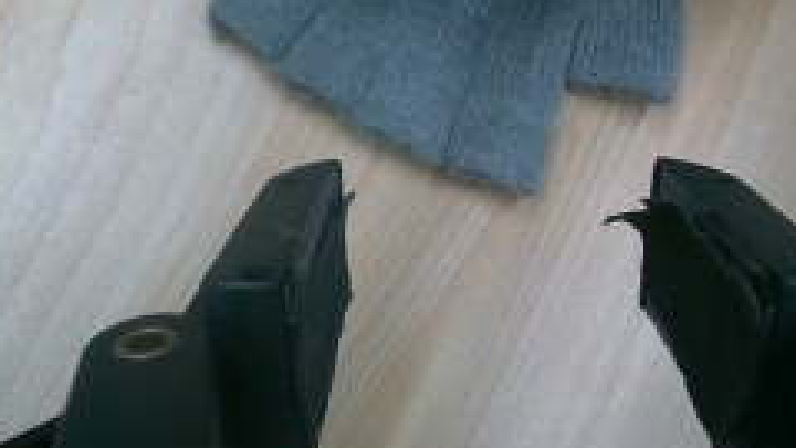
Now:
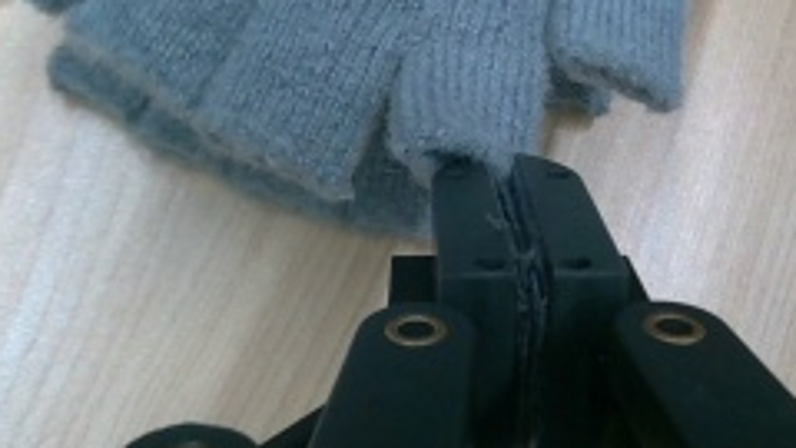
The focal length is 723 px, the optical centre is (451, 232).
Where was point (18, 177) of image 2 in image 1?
[173, 97]
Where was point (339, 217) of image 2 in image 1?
[436, 168]
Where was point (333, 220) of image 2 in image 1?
[430, 170]
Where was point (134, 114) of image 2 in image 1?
[277, 57]
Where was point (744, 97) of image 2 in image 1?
[781, 113]
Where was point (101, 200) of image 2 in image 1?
[240, 125]
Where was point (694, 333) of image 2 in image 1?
on the gripper
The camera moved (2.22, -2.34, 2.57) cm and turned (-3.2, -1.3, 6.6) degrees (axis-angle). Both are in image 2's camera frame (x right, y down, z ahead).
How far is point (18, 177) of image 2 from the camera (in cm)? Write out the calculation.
Same point in image 1: (173, 97)
Lens distortion: small
With the camera's turn undone = (173, 97) rotated by (3.2, 1.3, -6.6) degrees = (173, 88)
Disparity in x = 173 - 18 = 155 px
Pixels from centre = 173 - 451 = -278 px
Depth = (focal length * move right - pixels from centre * move ahead) / disparity = (723 * 2.22 - (-278) * 2.57) / 155 = (1605.06 - (-714.46)) / 155 = 2319.52 / 155 = 15.0 cm
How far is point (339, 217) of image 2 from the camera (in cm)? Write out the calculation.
Same point in image 1: (436, 168)
Lens distortion: small
With the camera's turn undone = (436, 168) rotated by (3.2, 1.3, -6.6) degrees = (443, 128)
Disparity in x = 443 - 339 = 104 px
Pixels from centre = 443 - 451 = -8 px
Depth = (focal length * move right - pixels from centre * move ahead) / disparity = (723 * 2.22 - (-8) * 2.57) / 104 = (1605.06 - (-20.56)) / 104 = 1625.62 / 104 = 15.6 cm
